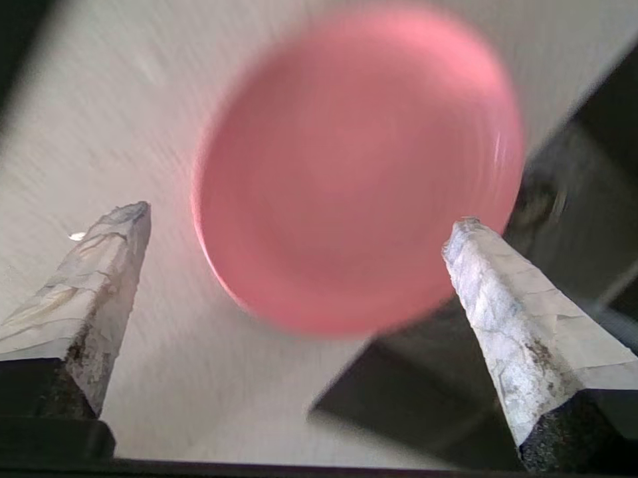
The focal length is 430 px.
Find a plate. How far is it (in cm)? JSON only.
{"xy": [357, 166], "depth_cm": 28.3}
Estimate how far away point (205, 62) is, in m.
0.24
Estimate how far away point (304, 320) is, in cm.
32.6
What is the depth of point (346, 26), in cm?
24.1
